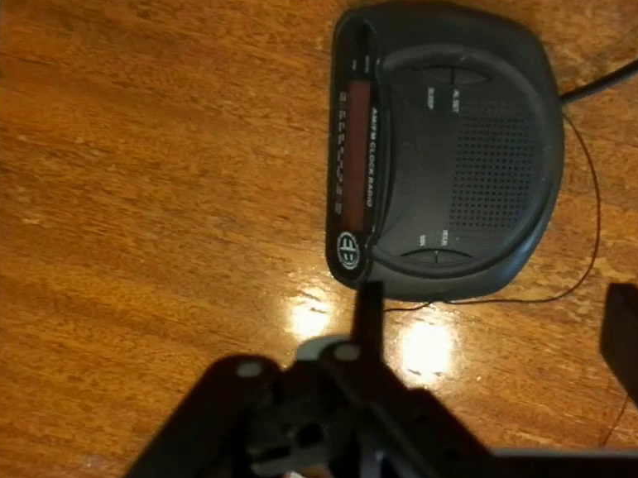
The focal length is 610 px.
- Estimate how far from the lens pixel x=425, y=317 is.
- 33.4 cm
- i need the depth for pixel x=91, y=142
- 32.9 cm
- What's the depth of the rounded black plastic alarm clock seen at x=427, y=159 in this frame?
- 26.2 cm
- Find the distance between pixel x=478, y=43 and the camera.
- 24.9 cm
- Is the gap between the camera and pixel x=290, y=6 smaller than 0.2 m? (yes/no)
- no
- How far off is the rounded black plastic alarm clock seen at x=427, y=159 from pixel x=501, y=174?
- 3.4 cm
